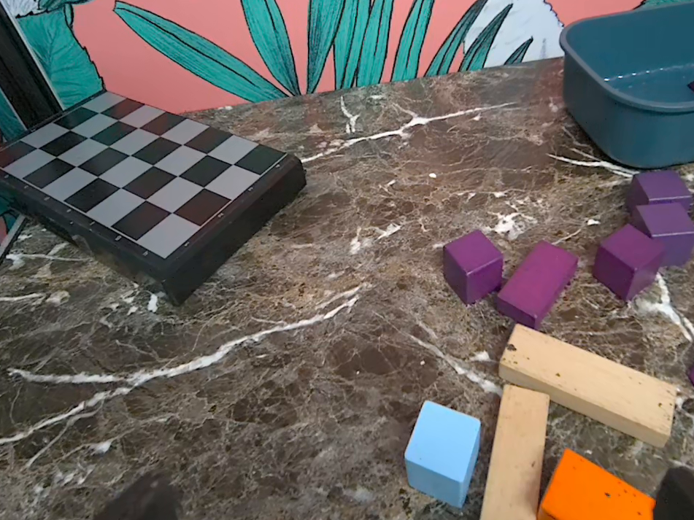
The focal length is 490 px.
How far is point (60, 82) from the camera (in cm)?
53.5
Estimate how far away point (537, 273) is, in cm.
32.0
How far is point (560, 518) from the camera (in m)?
0.206
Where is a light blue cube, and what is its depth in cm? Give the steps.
Pixel: (442, 451)
Edge pixels: (409, 442), (475, 466)
Span in the image = sqrt((475 - 409)**2 + (466 - 442)**2) = 70 px
True span ~ 3.2 cm
Distance from the camera = focal length * true span / span in the image = 490 * 3.2 / 70 = 22.4 cm
